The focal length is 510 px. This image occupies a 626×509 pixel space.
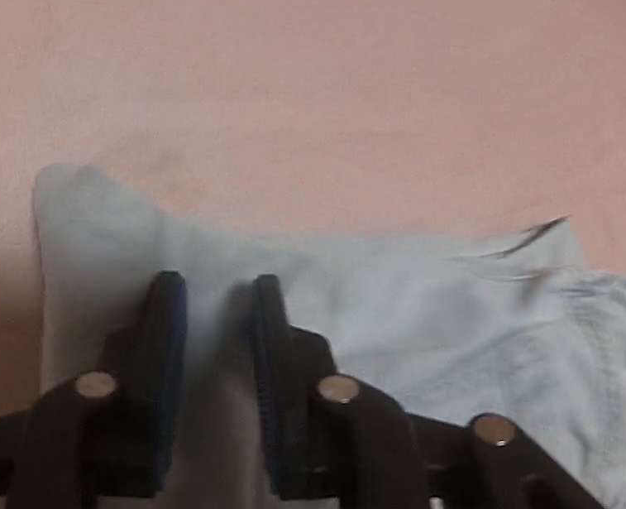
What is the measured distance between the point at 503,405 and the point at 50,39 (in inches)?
8.24

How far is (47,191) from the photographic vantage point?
0.431ft

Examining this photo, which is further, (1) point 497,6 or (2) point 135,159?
(1) point 497,6

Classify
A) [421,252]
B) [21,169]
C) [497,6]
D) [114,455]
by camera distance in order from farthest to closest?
[497,6] > [421,252] > [21,169] > [114,455]

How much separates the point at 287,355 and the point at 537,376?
12.9cm

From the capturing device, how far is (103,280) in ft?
0.418

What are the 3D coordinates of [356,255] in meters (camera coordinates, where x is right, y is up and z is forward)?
(0.014, 0.000, 0.169)

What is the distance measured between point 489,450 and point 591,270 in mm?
182

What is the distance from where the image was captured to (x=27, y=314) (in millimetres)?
117

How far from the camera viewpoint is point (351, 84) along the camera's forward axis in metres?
0.212

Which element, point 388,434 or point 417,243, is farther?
point 417,243

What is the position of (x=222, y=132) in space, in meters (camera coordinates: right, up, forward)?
(-0.031, 0.042, 0.170)

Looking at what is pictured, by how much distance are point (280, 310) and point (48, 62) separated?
0.389ft

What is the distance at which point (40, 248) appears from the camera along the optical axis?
0.410ft

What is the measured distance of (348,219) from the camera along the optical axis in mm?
180

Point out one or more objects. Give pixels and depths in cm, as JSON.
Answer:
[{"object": "pink bed", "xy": [144, 20], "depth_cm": 17.4}]

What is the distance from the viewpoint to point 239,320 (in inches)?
5.49

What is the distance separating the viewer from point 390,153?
0.205 meters
